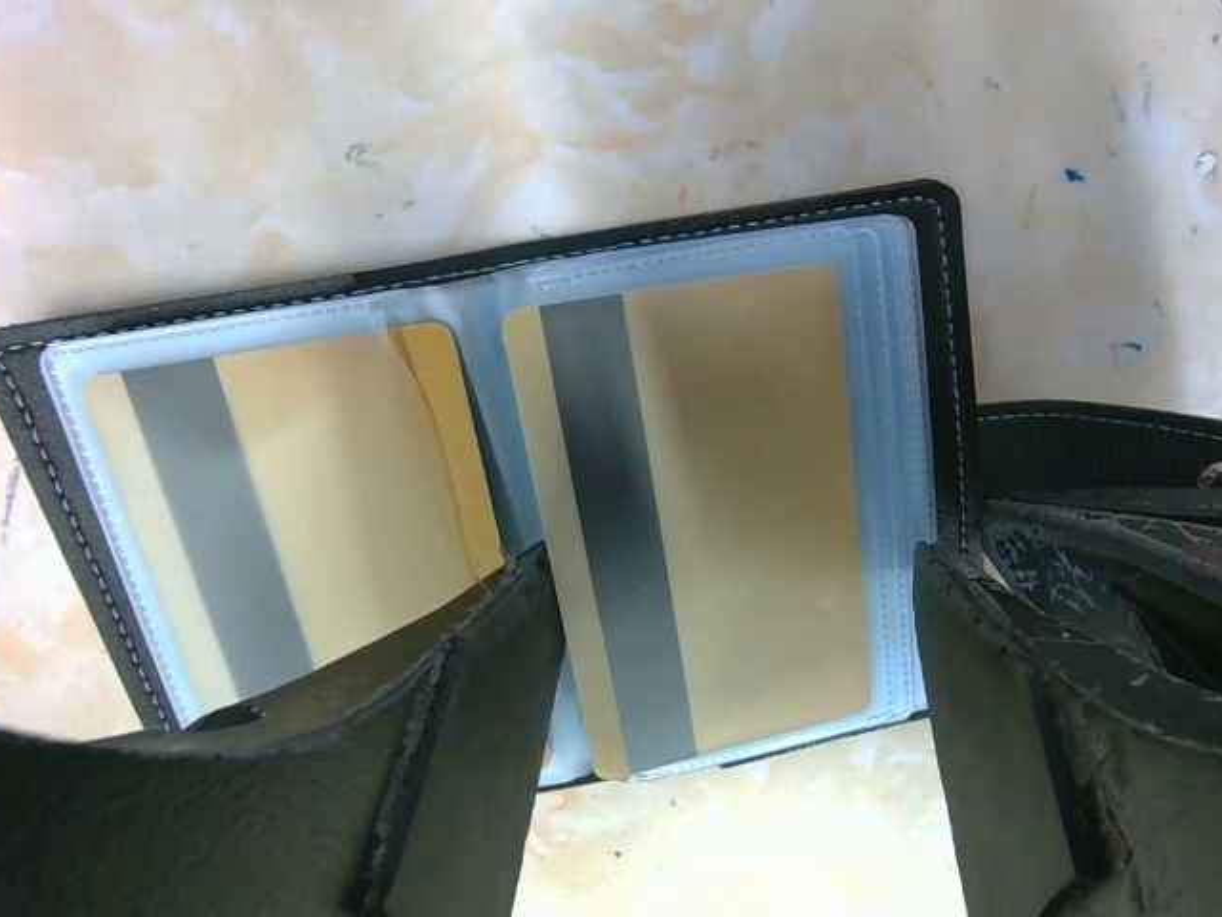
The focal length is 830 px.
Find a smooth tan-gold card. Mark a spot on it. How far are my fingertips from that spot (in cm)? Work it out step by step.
Where the fingertips would meet: pixel (736, 566), depth ≈ 14.9 cm
Smooth tan-gold card: pixel (680, 381), depth ≈ 13.4 cm
Forward = object depth − fingertip depth = 13.4 − 14.9 = -1.5 cm
Right of the fingertips ≈ -0.9 cm
Down from the fingertips ≈ -3.2 cm
Straight-line distance = √(forward² + right² + down²) = √((-1.5)² + (-0.9)² + (-3.2)²) = 3.6 cm
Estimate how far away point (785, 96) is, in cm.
13.9
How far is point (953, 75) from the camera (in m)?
0.142
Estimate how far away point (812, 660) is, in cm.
15.4
